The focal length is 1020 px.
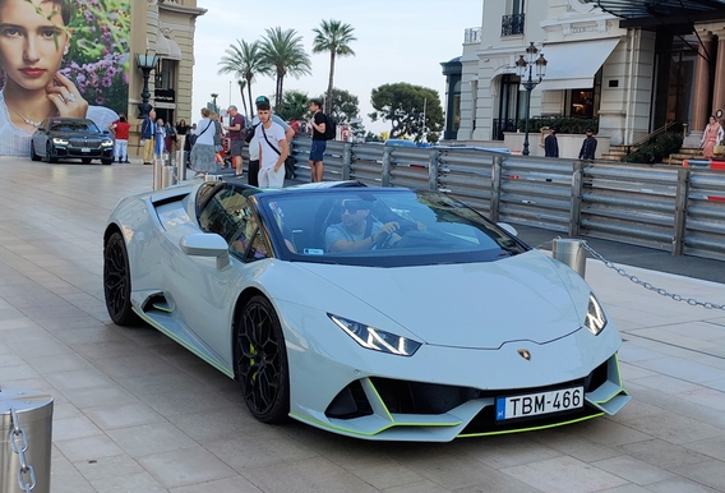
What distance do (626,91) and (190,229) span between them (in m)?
31.2

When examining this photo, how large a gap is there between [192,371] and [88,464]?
1818 millimetres

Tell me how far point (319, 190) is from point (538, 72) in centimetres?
3025

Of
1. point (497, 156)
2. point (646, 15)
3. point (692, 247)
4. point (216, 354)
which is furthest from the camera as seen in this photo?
point (646, 15)

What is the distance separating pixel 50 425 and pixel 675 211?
10824 millimetres

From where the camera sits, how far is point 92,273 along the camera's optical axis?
10.1m

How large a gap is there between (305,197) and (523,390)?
2.05m

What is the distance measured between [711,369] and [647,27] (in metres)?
30.2

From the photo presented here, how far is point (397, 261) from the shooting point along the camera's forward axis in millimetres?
5634

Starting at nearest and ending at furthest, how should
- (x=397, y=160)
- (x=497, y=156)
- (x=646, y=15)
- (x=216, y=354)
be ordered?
(x=216, y=354) < (x=497, y=156) < (x=397, y=160) < (x=646, y=15)

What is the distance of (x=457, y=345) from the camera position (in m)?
4.81

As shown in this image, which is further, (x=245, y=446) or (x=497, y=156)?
(x=497, y=156)

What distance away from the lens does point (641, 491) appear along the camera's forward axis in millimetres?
4471

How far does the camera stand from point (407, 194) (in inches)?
259

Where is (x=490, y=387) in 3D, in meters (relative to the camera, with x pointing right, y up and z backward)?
(0.59, -0.65, -4.68)

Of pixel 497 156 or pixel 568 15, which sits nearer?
pixel 497 156

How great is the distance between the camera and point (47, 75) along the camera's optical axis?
37.6 meters

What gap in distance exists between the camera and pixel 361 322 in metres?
4.86

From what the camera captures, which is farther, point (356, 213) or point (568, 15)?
point (568, 15)

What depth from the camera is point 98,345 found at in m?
7.11

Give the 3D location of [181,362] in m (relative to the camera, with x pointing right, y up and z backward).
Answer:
(-1.19, -0.76, -6.72)

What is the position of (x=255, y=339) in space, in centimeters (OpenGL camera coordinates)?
(-56, -49, -536)

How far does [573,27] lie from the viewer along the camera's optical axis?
37664 millimetres
